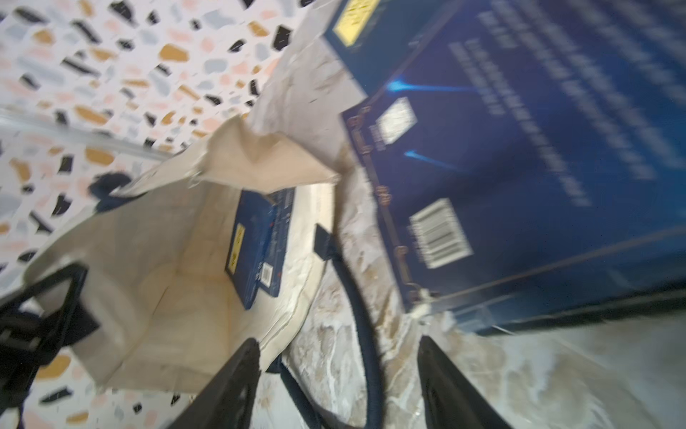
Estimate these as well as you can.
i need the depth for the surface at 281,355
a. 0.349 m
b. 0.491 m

a

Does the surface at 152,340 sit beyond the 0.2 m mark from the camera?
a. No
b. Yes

b

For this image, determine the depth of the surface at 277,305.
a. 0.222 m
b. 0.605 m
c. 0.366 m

c

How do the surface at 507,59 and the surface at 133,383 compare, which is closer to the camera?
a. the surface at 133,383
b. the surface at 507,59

b

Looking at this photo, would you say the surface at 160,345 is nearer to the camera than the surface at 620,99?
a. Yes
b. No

b

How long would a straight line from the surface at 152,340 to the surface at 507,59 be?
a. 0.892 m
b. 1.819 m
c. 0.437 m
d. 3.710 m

c

